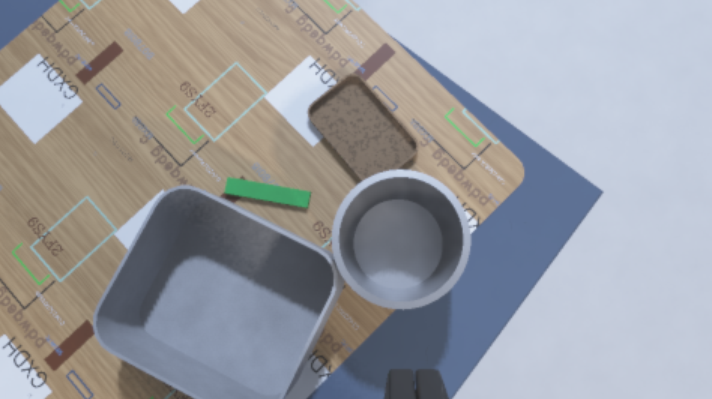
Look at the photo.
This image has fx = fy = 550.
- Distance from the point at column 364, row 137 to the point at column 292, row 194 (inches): 2.9 in
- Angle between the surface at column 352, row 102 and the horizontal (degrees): 0°
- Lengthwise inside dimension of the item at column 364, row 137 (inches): 3.2 in
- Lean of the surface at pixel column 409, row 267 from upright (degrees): 90°
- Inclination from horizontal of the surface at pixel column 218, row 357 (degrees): 0°
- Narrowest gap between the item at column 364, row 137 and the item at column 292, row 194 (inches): 1.4 in
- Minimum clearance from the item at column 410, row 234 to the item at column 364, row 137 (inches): 0.3 in
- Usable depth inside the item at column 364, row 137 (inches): 0.3 in
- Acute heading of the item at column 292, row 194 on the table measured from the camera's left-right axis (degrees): 11°
